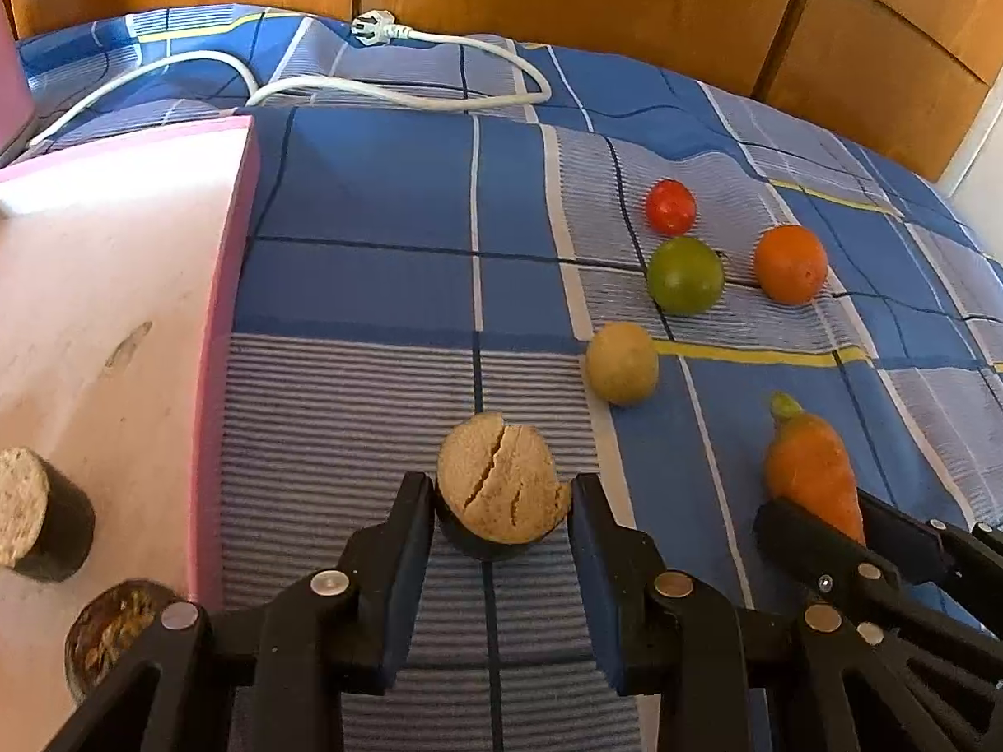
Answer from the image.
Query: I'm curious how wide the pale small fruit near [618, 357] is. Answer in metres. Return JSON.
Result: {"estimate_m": 0.025}
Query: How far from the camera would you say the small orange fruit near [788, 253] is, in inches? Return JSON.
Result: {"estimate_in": 8.1}
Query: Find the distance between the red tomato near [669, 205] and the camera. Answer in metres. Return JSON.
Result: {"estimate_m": 0.228}
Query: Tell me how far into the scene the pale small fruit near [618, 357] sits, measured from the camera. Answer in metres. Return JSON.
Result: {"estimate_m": 0.162}
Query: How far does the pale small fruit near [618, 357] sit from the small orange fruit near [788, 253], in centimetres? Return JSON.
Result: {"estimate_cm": 11.6}
